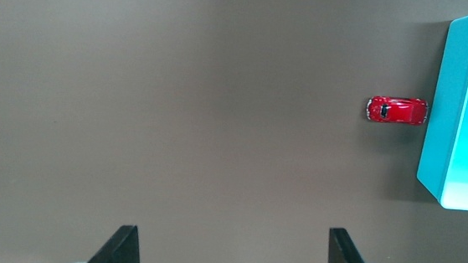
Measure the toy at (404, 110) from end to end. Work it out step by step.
Real size: about 10.8 cm
Opposite edges: (366, 108), (427, 112)
Apparent size = sqrt((427 - 366)^2 + (112 - 108)^2) = 61 px
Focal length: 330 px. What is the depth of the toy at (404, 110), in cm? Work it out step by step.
Distance from the camera = focal length * real size / apparent size = 330 * 10.8 / 61 = 58.4 cm
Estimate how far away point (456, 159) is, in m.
0.624
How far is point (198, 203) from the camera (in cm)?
62.8
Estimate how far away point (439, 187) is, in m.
0.542
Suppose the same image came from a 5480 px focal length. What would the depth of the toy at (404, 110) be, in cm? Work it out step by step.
Distance from the camera = focal length * real size / apparent size = 5480 * 10.8 / 61 = 970.2 cm
